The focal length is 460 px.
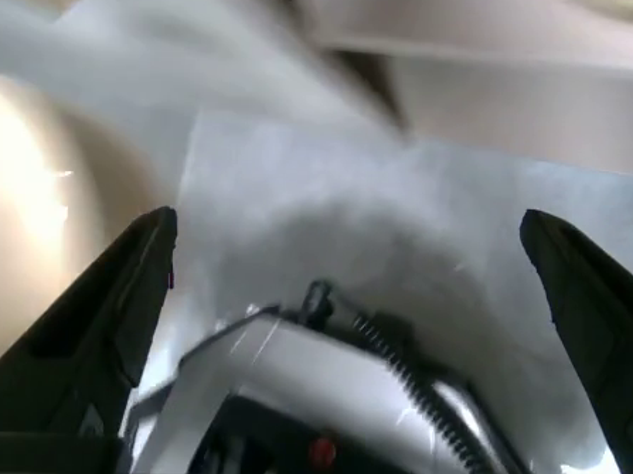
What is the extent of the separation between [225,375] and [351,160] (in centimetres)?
37.5

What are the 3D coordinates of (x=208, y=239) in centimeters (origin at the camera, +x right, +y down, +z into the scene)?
(-19.7, 0.5, 85.2)

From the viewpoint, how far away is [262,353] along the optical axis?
51.9 centimetres

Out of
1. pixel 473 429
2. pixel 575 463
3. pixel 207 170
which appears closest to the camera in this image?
pixel 473 429

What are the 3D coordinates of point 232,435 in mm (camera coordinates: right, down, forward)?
(-97, 231, 541)

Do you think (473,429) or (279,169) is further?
(279,169)

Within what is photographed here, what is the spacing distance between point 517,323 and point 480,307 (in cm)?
5.2

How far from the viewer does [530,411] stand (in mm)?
629

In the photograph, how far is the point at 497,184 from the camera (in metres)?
0.643

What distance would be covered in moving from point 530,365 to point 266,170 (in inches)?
19.79

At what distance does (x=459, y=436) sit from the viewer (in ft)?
1.378

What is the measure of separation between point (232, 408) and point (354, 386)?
159 millimetres

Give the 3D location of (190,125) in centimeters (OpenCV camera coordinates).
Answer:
(-23.0, -20.5, 84.4)

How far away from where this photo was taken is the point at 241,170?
814 mm

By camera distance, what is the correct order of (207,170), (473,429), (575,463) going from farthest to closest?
(207,170) → (575,463) → (473,429)

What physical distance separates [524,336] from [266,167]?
47.7 centimetres

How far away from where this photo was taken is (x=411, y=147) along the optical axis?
69.3cm

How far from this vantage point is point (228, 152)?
0.825 metres

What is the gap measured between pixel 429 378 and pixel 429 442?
59 millimetres

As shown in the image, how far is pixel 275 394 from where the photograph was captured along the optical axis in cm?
51.2

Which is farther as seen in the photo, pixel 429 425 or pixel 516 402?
pixel 516 402

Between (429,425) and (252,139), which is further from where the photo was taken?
(252,139)

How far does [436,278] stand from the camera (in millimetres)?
680
